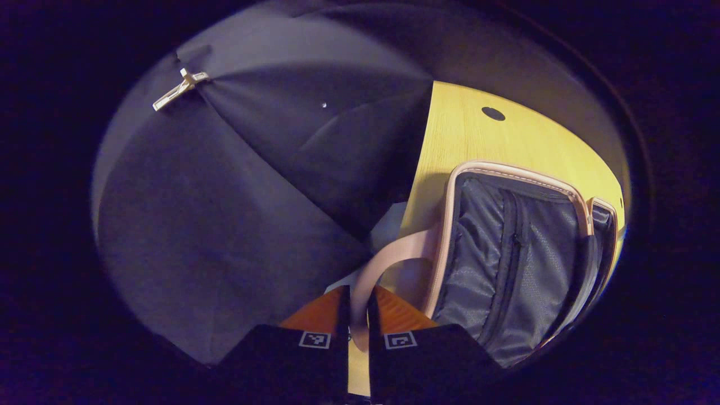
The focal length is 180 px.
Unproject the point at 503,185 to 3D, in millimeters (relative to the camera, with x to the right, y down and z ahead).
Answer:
(176, -28, 167)

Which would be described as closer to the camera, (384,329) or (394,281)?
(384,329)

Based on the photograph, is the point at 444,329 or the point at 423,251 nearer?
the point at 444,329

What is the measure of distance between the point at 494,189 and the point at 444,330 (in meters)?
0.186

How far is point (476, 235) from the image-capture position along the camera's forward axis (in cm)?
15.4

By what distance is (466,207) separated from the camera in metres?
0.164

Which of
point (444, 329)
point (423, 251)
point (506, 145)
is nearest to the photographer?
point (444, 329)

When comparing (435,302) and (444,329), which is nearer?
(444,329)

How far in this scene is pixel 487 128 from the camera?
9.72 inches

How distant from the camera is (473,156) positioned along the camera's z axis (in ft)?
0.767

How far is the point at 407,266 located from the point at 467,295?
81 mm

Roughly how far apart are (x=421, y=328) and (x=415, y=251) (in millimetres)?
95

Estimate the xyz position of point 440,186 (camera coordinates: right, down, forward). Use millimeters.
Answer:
(112, -30, 231)

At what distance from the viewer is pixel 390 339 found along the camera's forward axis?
62 mm

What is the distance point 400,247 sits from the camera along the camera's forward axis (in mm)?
161

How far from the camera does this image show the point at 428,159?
0.253 meters

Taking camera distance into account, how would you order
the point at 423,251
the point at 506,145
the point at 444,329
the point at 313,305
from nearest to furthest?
the point at 444,329
the point at 313,305
the point at 423,251
the point at 506,145

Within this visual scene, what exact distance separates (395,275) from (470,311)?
0.102 m

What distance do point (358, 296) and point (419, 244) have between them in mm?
80

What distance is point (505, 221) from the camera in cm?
15.6

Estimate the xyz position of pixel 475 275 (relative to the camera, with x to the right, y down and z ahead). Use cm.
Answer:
(11.5, 7.9, 13.9)

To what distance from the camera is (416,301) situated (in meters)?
0.172
